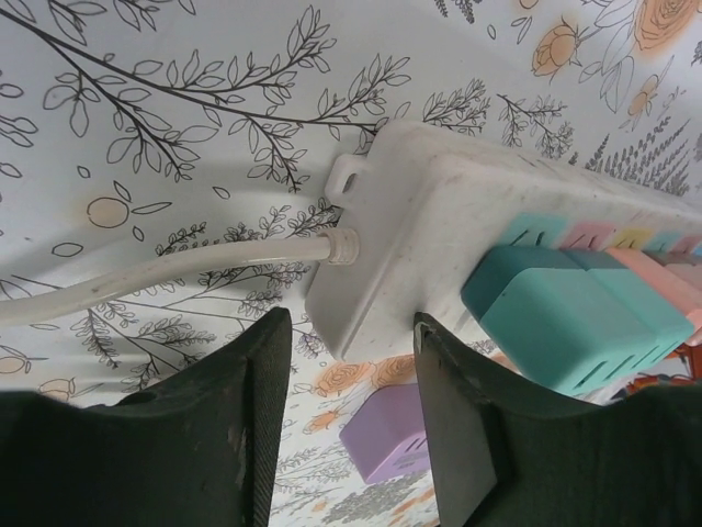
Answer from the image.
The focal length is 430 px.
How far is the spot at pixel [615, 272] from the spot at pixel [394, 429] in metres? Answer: 0.130
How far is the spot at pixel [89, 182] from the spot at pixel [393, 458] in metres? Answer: 0.202
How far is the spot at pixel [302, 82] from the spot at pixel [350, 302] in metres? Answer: 0.065
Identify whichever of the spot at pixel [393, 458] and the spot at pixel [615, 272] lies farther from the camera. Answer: spot at pixel [393, 458]
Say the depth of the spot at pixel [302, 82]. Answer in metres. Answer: 0.108
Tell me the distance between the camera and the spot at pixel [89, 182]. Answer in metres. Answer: 0.098
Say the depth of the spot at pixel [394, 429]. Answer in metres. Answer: 0.225
